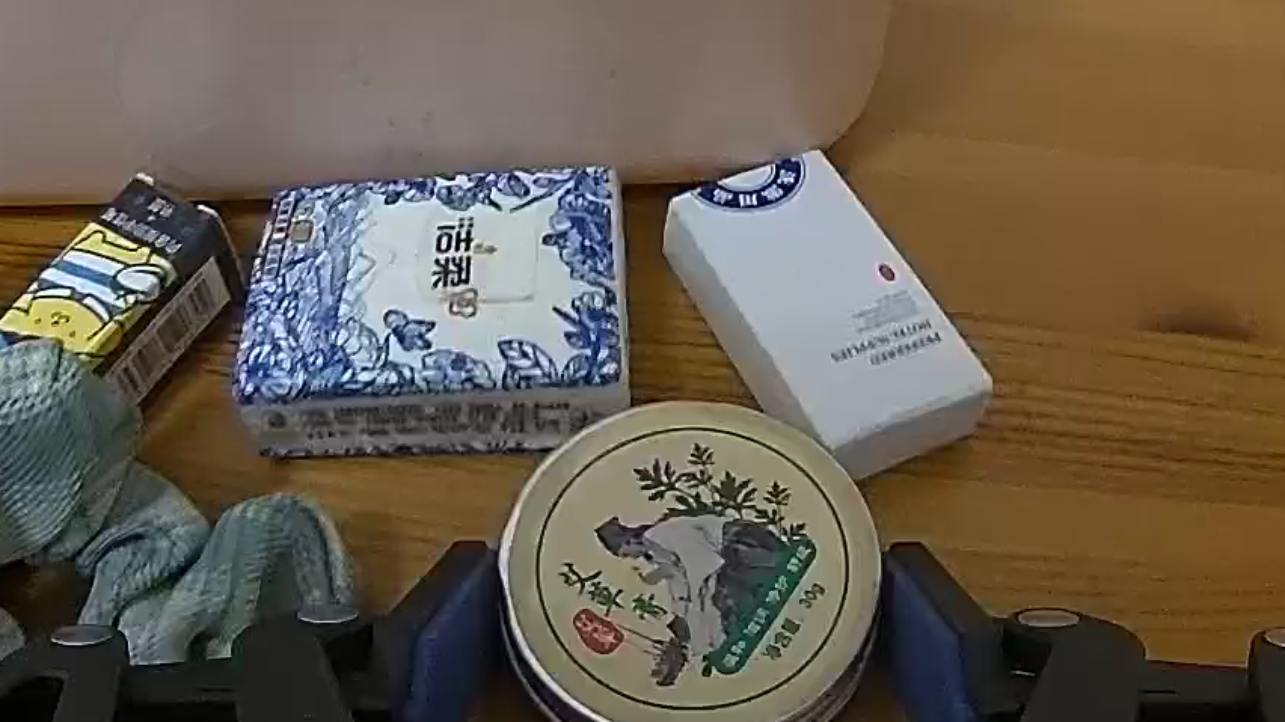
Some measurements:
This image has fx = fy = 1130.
> Confirm or deny: the blue-white patterned box at (439, 314) is wider than 0.032 meters. Answer yes or no.
yes
> Find the true width of the white box at (816, 306). Report lengths in metres.
about 0.034 meters
> Estimate the real-world distance between the round tin at (690, 558) and the blue-white patterned box at (439, 314). Report lengths in metres.
about 0.064 meters
> I'm trying to tell which is farther from the camera, the blue-white patterned box at (439, 314) or the round tin.
the blue-white patterned box
